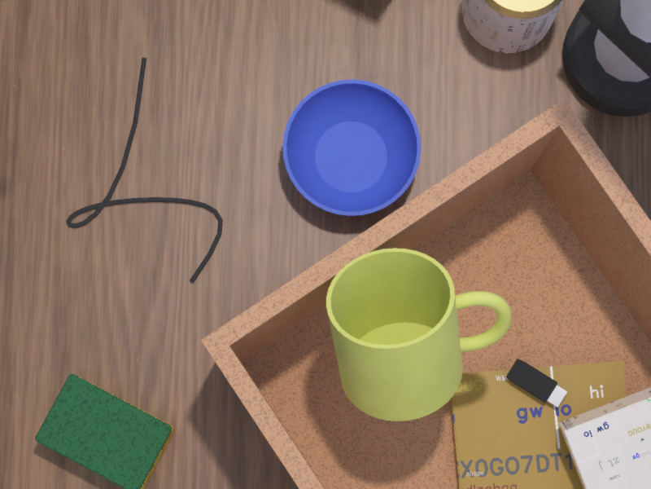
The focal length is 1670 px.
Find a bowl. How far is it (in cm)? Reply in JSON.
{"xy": [351, 147], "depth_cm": 132.1}
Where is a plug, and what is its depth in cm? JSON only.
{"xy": [535, 383], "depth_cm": 127.1}
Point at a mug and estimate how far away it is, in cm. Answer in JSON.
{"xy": [399, 314], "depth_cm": 119.1}
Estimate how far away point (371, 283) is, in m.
1.161
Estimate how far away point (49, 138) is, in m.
1.326
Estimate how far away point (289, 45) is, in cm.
133.6
